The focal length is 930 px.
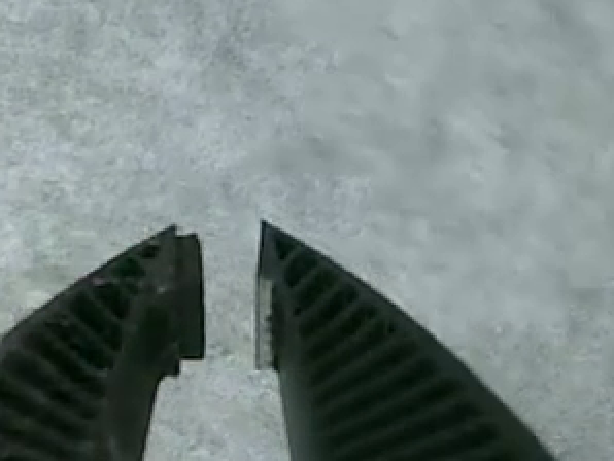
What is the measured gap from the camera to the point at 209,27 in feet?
0.736

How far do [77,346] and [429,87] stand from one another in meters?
0.146

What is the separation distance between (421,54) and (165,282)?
129mm

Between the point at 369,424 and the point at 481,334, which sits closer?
the point at 369,424

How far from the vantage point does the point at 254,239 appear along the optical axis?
0.249 m

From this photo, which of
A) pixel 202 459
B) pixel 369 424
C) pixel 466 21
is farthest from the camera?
pixel 202 459

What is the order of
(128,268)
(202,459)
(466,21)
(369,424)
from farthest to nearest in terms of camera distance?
(202,459)
(466,21)
(128,268)
(369,424)

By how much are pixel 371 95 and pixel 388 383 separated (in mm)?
140

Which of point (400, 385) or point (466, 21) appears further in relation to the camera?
point (466, 21)

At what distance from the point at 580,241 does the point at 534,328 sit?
0.091 feet

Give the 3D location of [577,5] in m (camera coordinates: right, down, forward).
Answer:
(0.066, -0.055, 0.228)

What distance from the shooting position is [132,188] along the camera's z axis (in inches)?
9.48

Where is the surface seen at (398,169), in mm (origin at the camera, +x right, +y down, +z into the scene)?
(24, -16, 244)

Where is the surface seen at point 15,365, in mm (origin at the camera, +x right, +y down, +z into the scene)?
(-32, 15, 104)

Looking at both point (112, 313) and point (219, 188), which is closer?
point (112, 313)

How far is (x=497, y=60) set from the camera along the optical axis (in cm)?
23.3

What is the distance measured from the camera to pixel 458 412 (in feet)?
0.328

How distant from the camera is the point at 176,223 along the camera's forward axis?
0.245 meters

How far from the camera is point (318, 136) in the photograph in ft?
0.782

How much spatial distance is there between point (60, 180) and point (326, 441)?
16.0cm

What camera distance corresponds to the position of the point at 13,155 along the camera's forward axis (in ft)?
0.773

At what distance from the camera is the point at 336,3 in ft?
0.735
